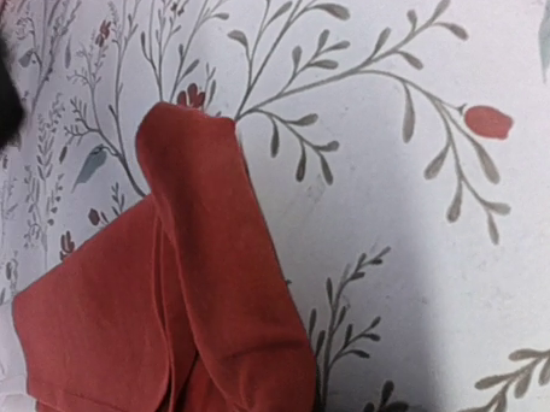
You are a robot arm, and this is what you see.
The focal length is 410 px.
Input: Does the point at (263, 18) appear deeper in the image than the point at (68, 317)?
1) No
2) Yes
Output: 1)
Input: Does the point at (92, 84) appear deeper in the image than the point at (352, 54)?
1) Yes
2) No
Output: 1)
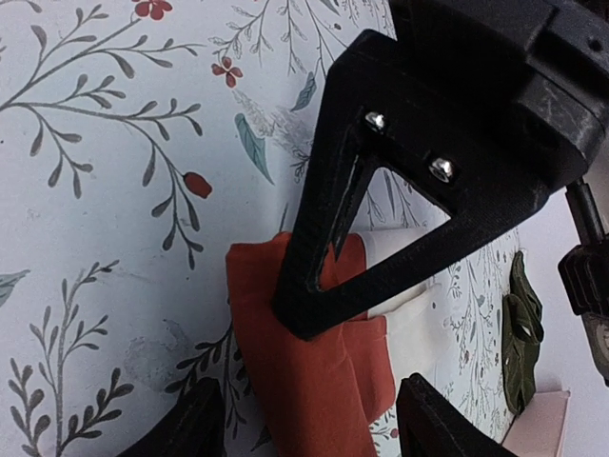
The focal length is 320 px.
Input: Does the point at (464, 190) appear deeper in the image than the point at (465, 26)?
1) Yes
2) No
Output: 1)
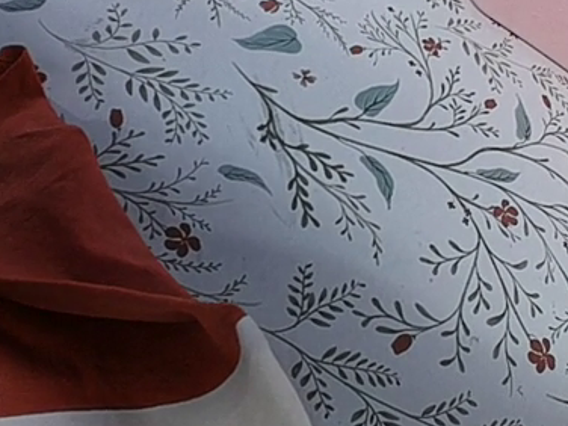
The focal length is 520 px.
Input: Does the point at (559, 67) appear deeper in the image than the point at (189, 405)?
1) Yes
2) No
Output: 1)
